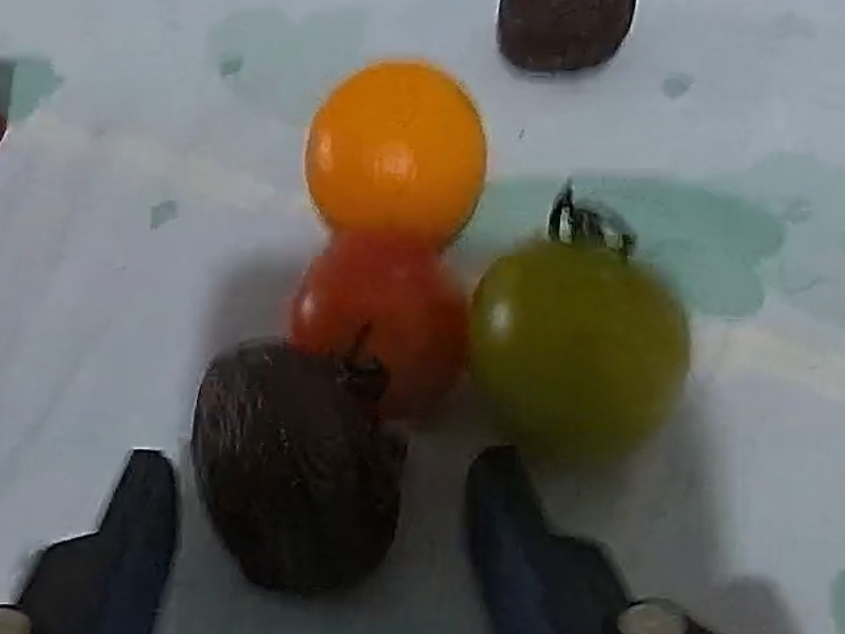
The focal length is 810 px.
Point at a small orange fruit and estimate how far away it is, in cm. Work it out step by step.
Pixel: (399, 135)
Edges: (309, 132), (485, 164)
Apparent size = sqrt((485 - 309)^2 + (164 - 132)^2) = 179 px
Real size: about 3.4 cm
Distance = focal length * real size / apparent size = 810 * 3.4 / 179 = 15.4 cm
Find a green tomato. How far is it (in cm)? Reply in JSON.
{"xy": [574, 330], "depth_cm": 10.9}
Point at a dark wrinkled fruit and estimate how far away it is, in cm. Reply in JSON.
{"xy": [297, 466], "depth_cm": 10.6}
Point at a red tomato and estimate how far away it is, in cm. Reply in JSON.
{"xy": [377, 282], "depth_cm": 12.8}
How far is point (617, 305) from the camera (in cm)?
11.0
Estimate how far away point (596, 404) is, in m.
0.109
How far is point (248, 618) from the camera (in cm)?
12.4
